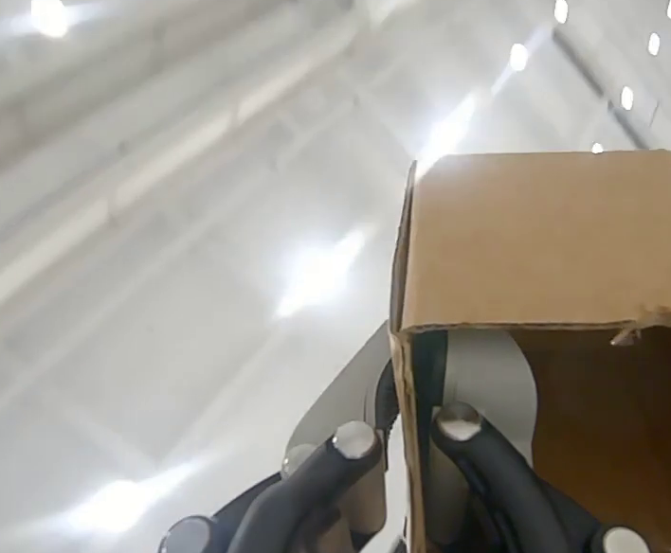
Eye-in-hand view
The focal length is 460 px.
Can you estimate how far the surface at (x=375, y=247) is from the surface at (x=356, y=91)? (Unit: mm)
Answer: 1443 mm or so.
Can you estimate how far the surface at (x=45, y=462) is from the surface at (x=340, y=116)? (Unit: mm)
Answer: 3606 mm or so.
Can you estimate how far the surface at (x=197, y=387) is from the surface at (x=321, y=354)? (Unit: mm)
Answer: 1047 mm or so.
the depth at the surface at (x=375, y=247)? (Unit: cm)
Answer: 419.7 cm.
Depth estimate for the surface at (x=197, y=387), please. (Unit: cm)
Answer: About 364.2 cm from the camera.
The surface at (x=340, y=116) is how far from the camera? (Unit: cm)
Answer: It's about 422.4 cm away.
